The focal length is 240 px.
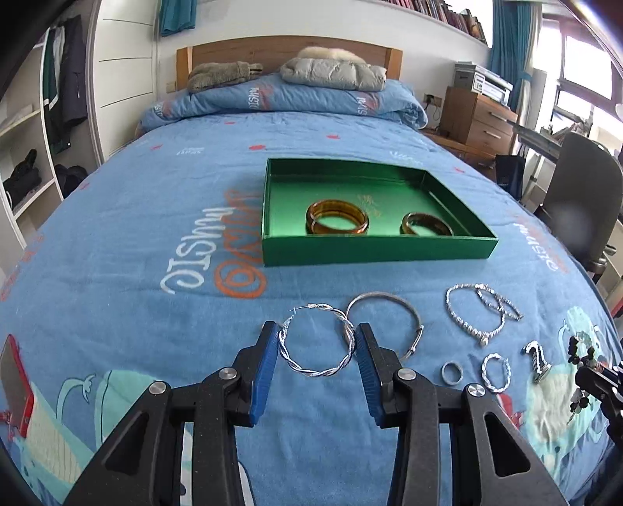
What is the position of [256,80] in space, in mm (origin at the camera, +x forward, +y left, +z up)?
(952, 319, 965)

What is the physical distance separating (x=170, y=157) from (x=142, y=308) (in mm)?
475

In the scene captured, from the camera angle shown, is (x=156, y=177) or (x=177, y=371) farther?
(x=156, y=177)

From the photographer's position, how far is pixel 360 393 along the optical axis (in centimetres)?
15.2

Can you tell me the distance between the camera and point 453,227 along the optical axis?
32.1cm

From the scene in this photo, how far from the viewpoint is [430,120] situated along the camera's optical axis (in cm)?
149.5

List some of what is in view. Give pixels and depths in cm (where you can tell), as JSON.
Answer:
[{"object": "small ring", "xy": [452, 373]}, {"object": "bangle", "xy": [386, 323]}, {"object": "bedspread", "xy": [156, 241], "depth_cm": 24.7}, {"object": "twisted hoop", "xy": [317, 343]}, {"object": "chain bracelet", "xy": [481, 311]}, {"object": "green box", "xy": [374, 253], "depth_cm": 23.8}]

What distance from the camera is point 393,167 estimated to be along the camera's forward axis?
399mm

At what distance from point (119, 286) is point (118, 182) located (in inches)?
15.49

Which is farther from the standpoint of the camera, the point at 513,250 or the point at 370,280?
the point at 513,250

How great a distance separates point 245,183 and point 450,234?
32.0cm

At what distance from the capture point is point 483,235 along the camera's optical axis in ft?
0.92

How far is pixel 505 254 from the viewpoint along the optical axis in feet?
0.95

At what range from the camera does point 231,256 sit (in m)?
0.24

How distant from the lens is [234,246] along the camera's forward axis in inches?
9.72

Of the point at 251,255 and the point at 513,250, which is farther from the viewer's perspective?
the point at 513,250

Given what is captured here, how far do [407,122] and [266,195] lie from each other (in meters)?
1.24

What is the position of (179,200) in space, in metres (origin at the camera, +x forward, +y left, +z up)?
(0.320, 0.214, 0.101)
